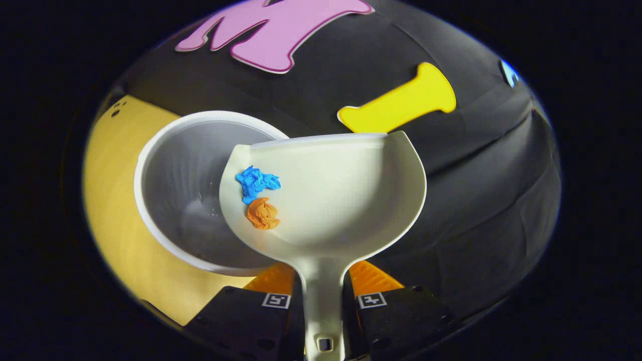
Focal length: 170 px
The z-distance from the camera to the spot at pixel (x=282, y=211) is 6.1 in.
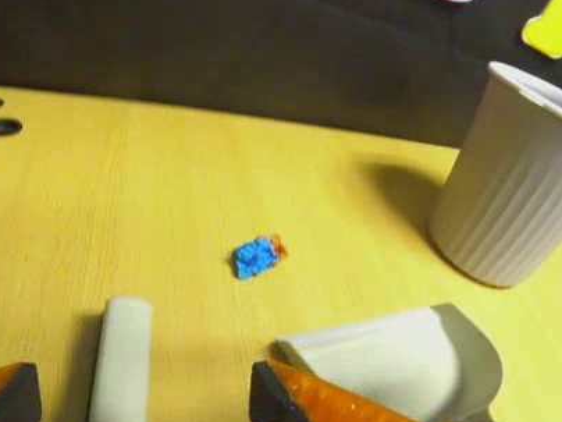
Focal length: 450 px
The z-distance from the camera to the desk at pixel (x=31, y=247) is 14.6 in.
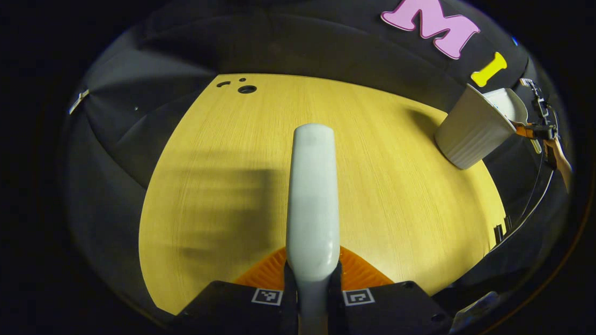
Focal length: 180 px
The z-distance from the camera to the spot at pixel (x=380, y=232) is 8.8 in.
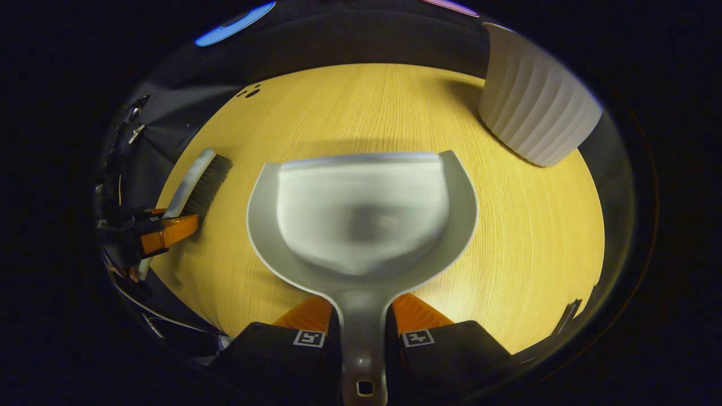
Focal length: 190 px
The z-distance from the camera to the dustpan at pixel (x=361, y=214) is 6.3 in.
